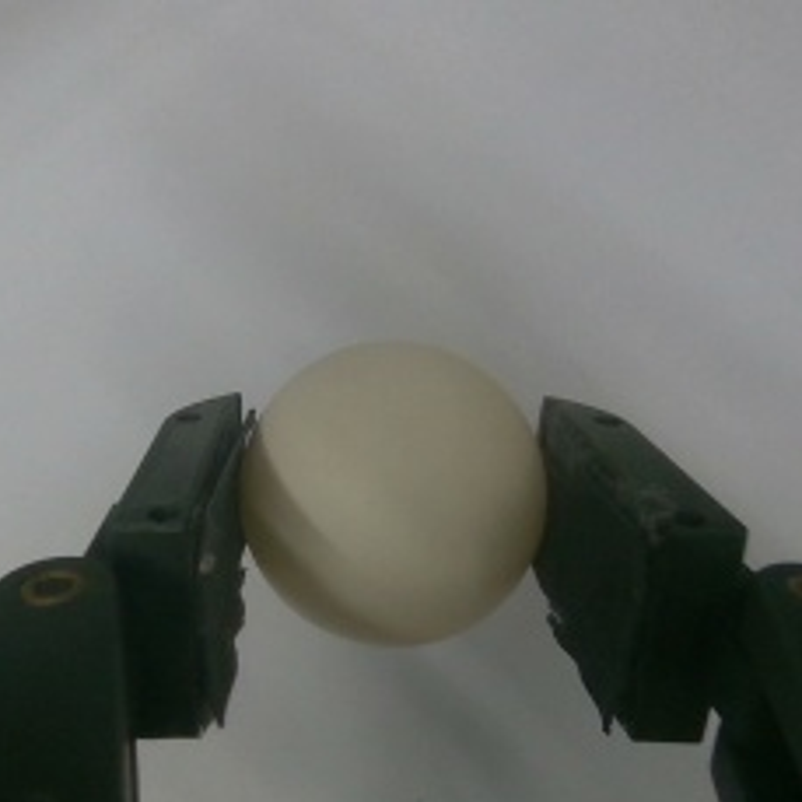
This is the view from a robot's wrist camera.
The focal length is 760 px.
How wide must the gripper open to fit around the ball at pixel (390, 513)?
(A) 37 mm (B) 25 mm
(A)
What depth does the camera see the ball at pixel (390, 513) at?
(A) 89 mm (B) 9 mm (C) 20 mm (D) 42 mm
(A)
